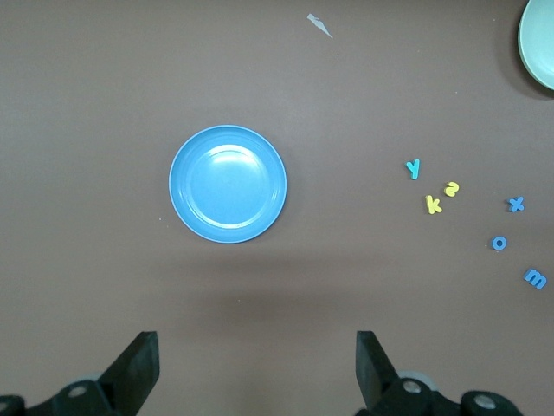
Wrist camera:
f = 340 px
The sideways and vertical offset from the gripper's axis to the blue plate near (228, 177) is 3 inches left and 3 inches up.
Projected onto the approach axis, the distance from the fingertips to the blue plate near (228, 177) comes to 17 inches.
